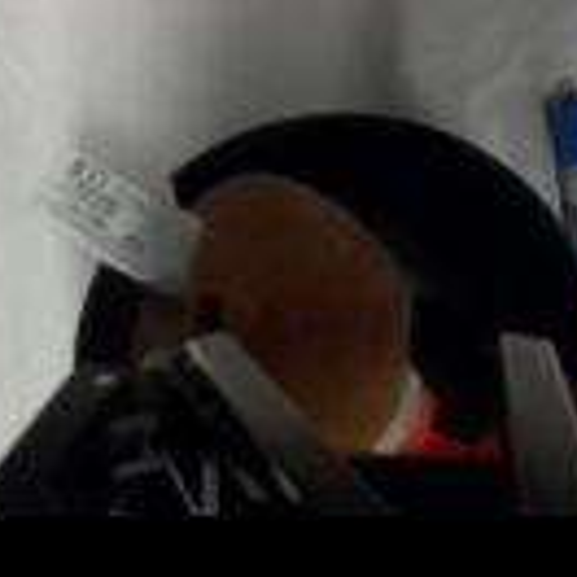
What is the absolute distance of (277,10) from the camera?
21.2 cm

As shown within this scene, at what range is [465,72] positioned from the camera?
0.23 meters

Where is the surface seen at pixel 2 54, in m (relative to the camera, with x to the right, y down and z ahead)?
(-0.120, -0.098, 0.202)

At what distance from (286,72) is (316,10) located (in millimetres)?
27

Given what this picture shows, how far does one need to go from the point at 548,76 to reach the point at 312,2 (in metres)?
0.10

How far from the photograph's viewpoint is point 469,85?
0.742ft

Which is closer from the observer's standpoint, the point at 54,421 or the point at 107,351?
the point at 54,421

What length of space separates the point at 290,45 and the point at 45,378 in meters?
0.18

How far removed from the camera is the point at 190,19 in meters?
0.21

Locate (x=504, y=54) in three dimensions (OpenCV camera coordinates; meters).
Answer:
(0.088, -0.097, 0.226)

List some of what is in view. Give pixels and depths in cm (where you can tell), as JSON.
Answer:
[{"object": "glossy black bowl", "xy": [478, 198], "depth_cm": 19.1}, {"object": "brown-tan potato", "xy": [299, 308]}]

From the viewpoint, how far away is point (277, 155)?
0.18 m

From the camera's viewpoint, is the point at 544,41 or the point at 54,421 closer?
the point at 54,421

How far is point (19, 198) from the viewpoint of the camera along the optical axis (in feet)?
0.70

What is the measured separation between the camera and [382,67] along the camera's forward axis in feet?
0.72

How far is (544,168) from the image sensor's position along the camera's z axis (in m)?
0.24

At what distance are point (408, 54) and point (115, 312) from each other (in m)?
0.16

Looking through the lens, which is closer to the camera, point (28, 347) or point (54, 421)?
point (54, 421)
